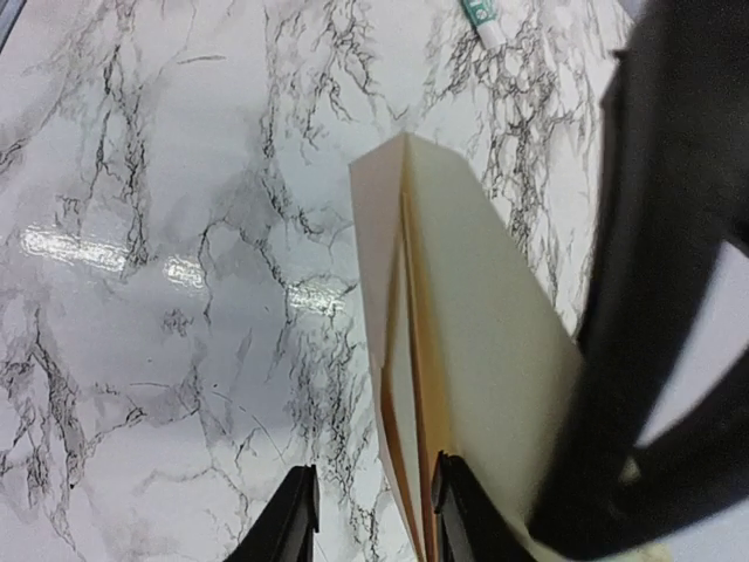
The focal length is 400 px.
Question: How much lateral travel brings the tool tip in line with the white cap?
Answer: 10.7 cm right

Question: I'm the arm. In my wrist camera, how far is the white cap above or below where I'm pointing?
Answer: 14.9 cm up

Question: gripper pushed 10 cm where it points... still short of the white cap?
Answer: yes

